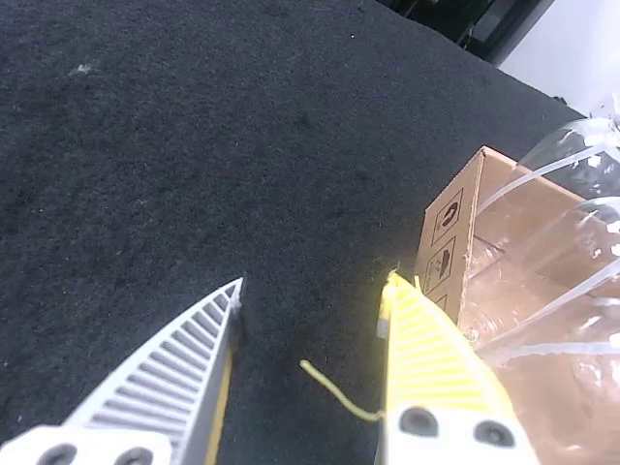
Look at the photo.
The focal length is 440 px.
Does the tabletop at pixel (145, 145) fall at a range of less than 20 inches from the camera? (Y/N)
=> Y
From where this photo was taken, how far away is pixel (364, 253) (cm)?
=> approximately 22.0 centimeters
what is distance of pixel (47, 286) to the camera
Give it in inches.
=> approximately 6.5 inches
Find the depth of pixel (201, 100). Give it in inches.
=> approximately 9.6 inches
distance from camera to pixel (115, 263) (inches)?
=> approximately 7.0 inches
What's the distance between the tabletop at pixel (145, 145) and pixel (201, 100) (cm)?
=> approximately 4.7 centimeters
